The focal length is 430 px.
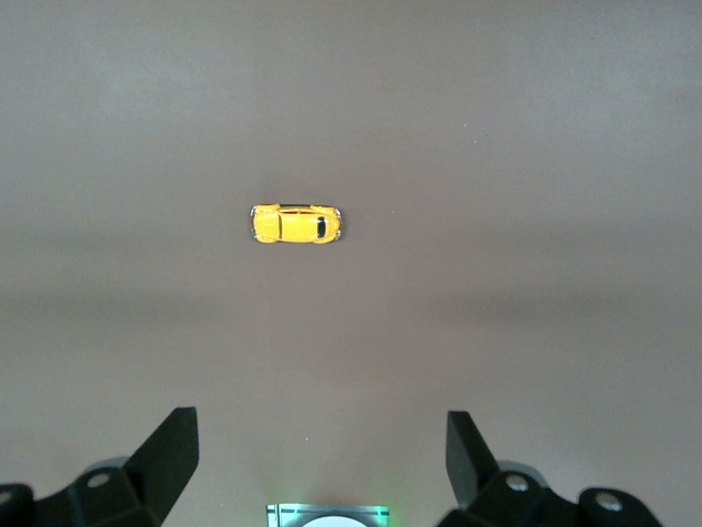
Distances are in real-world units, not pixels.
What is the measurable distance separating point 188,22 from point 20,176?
0.29 metres

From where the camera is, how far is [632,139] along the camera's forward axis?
0.50 meters

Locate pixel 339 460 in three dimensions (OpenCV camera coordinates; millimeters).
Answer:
(-22, 298, 645)

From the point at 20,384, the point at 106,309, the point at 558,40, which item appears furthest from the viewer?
the point at 20,384

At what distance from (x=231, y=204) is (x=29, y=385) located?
0.42 meters

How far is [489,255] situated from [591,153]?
16.9 centimetres

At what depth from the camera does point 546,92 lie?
48.6 cm

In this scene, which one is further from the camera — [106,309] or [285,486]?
[285,486]

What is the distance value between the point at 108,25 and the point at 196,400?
49.1 centimetres

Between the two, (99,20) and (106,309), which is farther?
(106,309)

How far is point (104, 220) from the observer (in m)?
0.54

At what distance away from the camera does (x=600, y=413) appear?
0.61 metres

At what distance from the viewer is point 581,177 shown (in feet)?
1.69

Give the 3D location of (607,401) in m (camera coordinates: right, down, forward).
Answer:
(0.364, 0.196, 0.605)

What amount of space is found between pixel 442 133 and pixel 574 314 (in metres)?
0.30

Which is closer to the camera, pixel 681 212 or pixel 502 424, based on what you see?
pixel 681 212

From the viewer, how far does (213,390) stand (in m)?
0.61

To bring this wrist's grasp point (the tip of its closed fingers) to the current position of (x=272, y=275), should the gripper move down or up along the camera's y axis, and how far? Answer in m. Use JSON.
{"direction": "up", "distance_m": 0.047}

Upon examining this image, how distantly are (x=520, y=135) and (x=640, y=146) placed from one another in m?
0.14

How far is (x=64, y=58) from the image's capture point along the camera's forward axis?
485 millimetres

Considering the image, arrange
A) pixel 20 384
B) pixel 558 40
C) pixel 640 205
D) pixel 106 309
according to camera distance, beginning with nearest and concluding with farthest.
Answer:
pixel 558 40, pixel 640 205, pixel 106 309, pixel 20 384

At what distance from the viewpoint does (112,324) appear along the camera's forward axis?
22.99 inches

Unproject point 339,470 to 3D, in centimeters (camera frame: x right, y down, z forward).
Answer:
(-2.2, 31.6, 65.1)

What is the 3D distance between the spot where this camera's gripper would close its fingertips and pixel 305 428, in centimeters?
50.4

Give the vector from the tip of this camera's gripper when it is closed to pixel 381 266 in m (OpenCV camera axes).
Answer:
(0.046, -0.058, 0.388)

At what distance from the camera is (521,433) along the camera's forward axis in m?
0.62

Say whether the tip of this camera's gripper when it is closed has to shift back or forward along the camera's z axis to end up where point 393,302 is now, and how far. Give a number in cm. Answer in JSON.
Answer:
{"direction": "forward", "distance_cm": 40.3}
